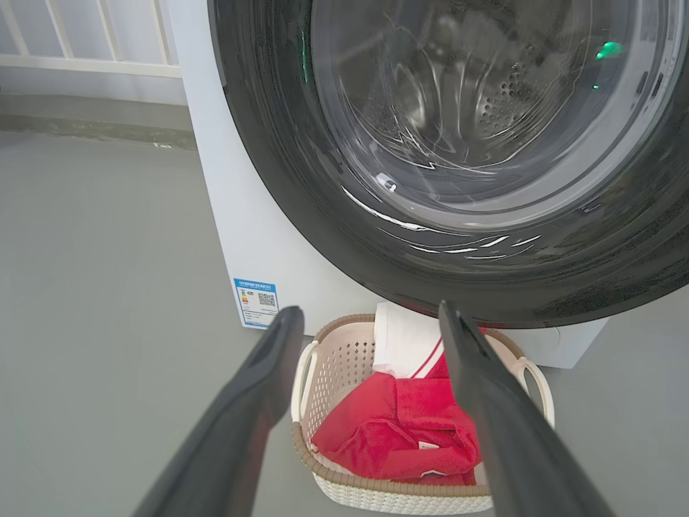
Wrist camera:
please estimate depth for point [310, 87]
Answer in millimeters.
Somewhere near 355 mm.
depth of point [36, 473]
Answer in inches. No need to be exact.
18 in from the camera.
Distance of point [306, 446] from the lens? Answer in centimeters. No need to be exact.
37 cm or so.
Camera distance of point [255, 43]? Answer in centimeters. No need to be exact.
Point [255, 43] sits about 32 cm away.
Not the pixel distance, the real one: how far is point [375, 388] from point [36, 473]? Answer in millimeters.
It comes to 435 mm.
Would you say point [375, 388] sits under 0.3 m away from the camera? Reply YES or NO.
NO
